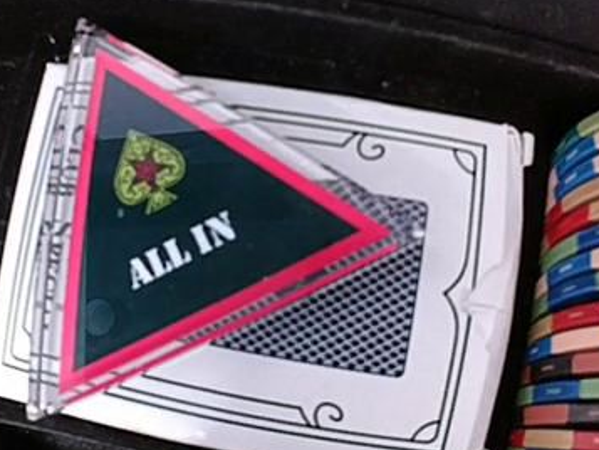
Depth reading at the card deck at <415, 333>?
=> 3.4 inches
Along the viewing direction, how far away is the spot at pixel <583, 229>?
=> 3.4 inches
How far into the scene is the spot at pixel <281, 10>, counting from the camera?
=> 3.4 inches
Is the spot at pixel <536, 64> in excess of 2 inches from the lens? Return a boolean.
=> True
